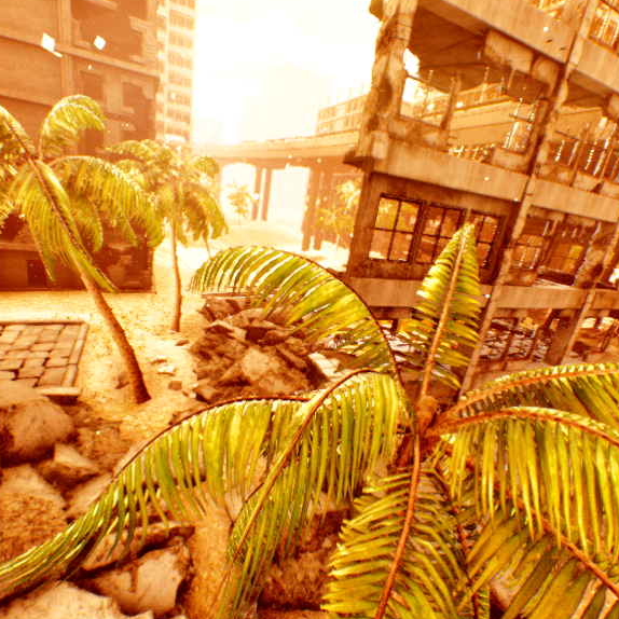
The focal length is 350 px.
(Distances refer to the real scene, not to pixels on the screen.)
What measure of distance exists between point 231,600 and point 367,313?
28.0 feet

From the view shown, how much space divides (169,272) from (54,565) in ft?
115

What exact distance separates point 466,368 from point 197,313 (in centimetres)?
1801

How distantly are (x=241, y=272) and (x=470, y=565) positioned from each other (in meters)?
3.13

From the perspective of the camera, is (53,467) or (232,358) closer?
(53,467)

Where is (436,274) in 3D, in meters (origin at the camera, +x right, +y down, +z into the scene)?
(1.46, -0.41, 4.04)

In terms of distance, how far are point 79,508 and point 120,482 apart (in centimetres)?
687

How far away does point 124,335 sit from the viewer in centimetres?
1316

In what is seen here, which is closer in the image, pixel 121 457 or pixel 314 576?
pixel 314 576

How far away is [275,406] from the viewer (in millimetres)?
3642

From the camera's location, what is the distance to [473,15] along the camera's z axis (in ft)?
23.3

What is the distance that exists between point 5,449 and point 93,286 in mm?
6240

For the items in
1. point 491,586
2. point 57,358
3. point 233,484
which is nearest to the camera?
point 491,586

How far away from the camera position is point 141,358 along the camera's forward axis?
54.8 feet

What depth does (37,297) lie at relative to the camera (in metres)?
23.3

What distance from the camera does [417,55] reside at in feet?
30.7

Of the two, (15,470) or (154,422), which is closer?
(15,470)

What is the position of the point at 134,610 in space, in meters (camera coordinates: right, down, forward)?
(-3.62, 6.21, 6.99)

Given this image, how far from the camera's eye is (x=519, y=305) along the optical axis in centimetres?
1103

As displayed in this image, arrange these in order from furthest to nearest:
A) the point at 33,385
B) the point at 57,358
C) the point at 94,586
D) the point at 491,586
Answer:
the point at 57,358, the point at 33,385, the point at 491,586, the point at 94,586

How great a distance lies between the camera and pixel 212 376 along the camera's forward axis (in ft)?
51.8

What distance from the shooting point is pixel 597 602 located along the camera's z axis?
234 centimetres

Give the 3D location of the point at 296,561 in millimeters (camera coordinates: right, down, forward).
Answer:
(-341, 6140, 8369)
